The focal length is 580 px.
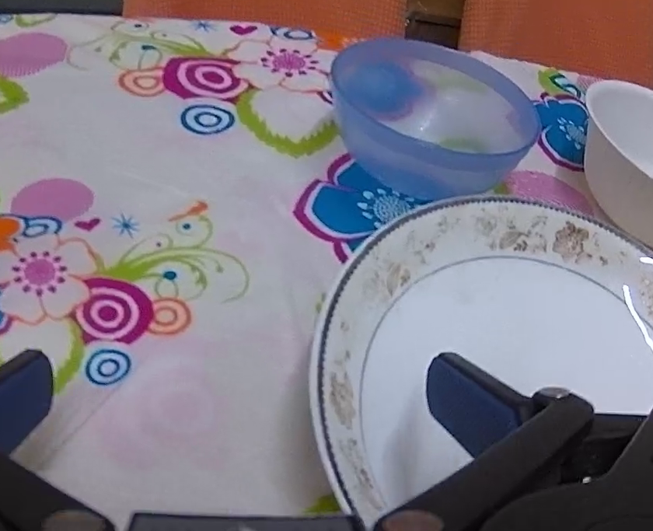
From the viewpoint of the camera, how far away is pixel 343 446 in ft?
0.496

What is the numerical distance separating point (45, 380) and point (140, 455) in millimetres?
45

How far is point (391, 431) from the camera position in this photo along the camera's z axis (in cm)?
17.3

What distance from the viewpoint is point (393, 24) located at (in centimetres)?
72.1

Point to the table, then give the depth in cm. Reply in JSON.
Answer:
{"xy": [151, 181], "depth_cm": 24.3}

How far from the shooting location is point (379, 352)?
191 millimetres

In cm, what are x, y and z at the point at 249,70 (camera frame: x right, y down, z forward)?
(-4.4, -11.3, 32.2)

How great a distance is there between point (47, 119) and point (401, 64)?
7.22 inches

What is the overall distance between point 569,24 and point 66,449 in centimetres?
88.6

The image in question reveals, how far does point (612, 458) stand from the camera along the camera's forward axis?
94mm

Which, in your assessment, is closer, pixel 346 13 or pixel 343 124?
pixel 343 124

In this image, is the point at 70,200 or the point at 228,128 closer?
the point at 70,200

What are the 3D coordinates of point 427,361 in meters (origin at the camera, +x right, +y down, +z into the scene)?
(0.035, 0.033, 0.195)

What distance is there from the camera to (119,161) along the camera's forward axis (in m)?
0.248

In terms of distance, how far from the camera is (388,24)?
72.2 centimetres

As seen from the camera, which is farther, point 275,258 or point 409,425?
point 275,258

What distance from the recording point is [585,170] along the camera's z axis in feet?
0.952

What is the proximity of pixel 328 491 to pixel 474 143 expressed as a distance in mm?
191
